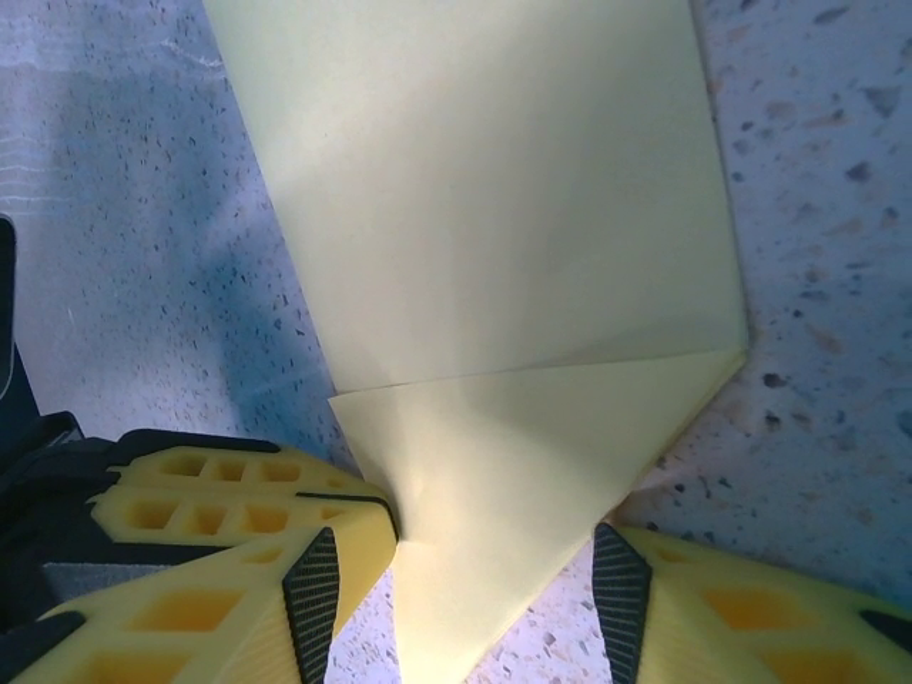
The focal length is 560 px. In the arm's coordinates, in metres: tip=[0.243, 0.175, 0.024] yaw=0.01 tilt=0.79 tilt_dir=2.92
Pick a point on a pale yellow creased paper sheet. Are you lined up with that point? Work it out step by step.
Pale yellow creased paper sheet: pixel (492, 174)
Where the gripper would land if it went straight down: (535, 508)
Gap right in the image ≈ -0.009 m
Gap up in the image ≈ 0.060 m
Image right, in the arm's axes = (cos(yaw), sin(yaw)) = (cos(0.01), sin(0.01)) = (1.000, 0.010)
Image up, in the arm's axes = (-sin(yaw), cos(yaw)) = (-0.010, 1.000)
Move = gap right × image right + gap up × image up = -0.009 × (1.000, 0.010) + 0.060 × (-0.010, 1.000) = (-0.010, 0.060) m
New position = tip + move = (0.243, 0.175) + (-0.010, 0.060) = (0.233, 0.235) m
Distance to move = √((-0.010)² + 0.060²) = 0.061 m
Lined up (within 0.02 m)? 0.061 ≥ 0.02, so no
